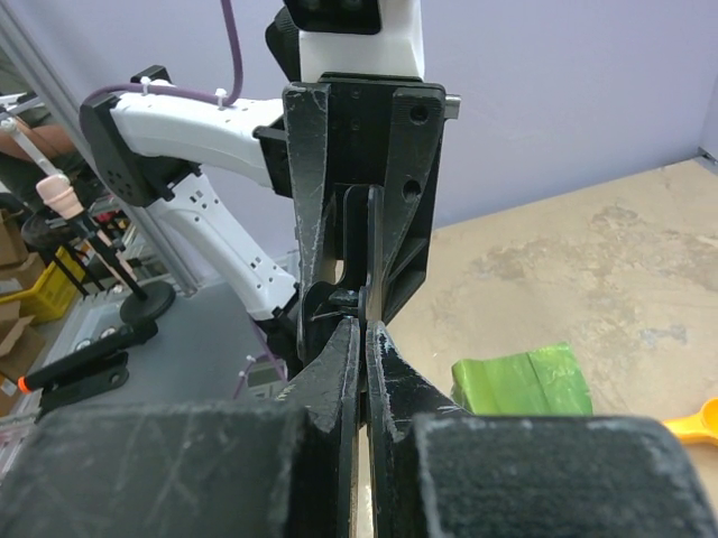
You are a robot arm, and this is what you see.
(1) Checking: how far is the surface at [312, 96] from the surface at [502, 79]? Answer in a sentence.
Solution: The distance is about 24.9 inches.
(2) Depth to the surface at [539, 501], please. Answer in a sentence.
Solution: Its depth is about 1.2 inches.
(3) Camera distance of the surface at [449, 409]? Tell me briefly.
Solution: 3.0 inches.
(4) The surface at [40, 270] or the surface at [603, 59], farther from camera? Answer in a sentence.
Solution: The surface at [40, 270] is farther.
